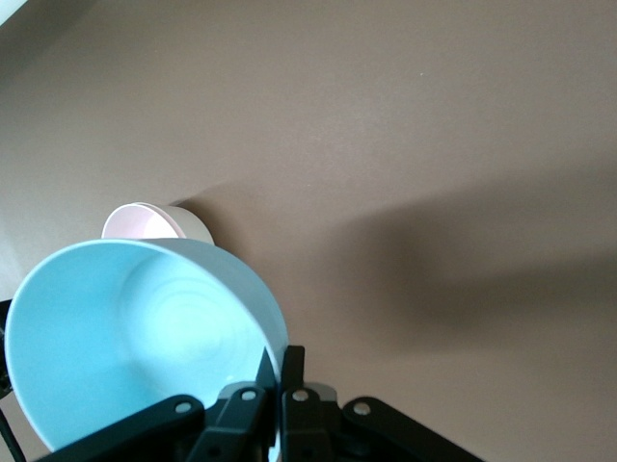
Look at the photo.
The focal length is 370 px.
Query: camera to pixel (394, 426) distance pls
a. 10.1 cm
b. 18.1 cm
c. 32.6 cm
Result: a.
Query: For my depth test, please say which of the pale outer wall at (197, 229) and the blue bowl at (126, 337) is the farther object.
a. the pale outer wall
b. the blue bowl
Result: a.
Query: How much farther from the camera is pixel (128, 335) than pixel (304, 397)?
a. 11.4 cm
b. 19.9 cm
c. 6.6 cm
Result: c.
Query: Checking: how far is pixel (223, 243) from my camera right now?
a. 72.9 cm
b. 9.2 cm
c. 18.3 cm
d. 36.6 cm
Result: d.
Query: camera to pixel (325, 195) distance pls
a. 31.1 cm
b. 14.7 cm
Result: a.
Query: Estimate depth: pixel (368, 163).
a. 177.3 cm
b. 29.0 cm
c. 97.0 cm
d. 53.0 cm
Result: b.
